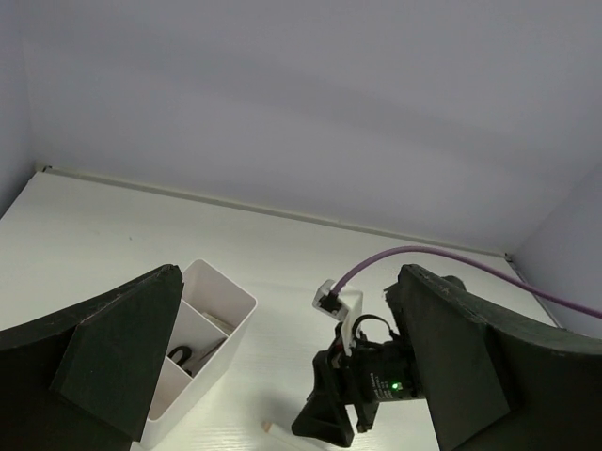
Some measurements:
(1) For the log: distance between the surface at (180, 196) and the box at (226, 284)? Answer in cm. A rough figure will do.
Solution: 38
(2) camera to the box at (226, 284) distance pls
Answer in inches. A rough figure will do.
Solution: 17
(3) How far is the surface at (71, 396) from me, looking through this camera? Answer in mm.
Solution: 81
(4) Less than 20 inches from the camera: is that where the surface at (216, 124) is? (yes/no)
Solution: No.
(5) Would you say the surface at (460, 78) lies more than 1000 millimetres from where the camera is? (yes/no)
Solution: No.
